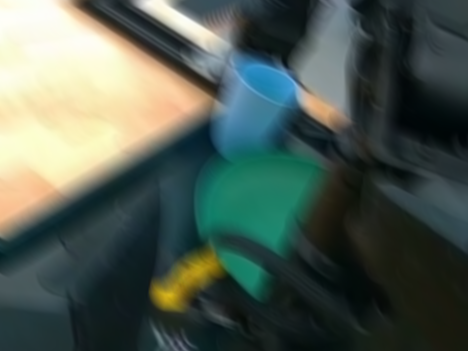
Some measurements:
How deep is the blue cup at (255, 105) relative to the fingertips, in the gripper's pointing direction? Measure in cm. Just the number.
37.8

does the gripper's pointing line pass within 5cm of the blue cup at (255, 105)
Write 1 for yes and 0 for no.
0

